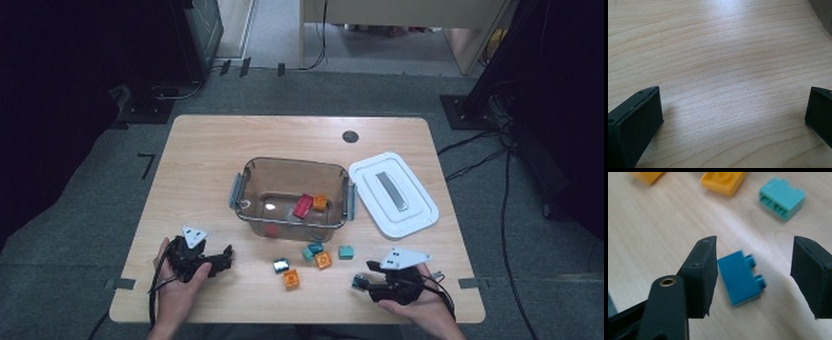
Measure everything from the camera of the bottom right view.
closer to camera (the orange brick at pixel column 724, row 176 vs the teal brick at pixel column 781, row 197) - The teal brick.
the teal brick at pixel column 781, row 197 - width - 33 millimetres.
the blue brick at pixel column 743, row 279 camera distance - 114 millimetres.
